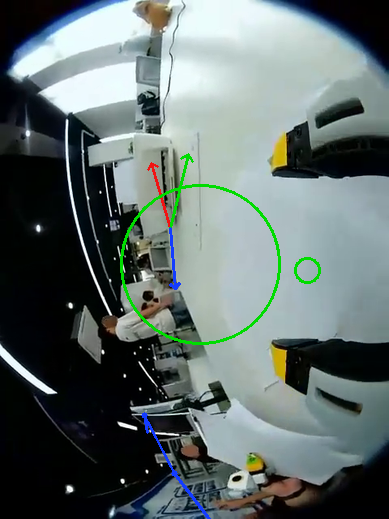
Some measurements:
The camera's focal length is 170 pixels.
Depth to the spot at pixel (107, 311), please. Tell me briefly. About 4.339 m from the camera.
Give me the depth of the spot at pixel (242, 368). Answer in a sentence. Its depth is about 0.303 m.
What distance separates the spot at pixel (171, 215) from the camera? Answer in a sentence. I'd estimate 0.699 m.
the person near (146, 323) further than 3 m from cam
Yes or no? no
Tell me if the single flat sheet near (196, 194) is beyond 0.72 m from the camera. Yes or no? no
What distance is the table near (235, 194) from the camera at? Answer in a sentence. I'd say 0.229 m.
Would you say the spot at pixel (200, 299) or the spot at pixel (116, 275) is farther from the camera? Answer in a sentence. It would be the spot at pixel (116, 275).
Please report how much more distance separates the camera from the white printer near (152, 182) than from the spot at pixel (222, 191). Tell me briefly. 0.342 m.
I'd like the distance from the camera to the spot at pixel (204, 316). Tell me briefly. About 0.564 m from the camera.
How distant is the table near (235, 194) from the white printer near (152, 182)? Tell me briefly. Straight line: 0.487 m.
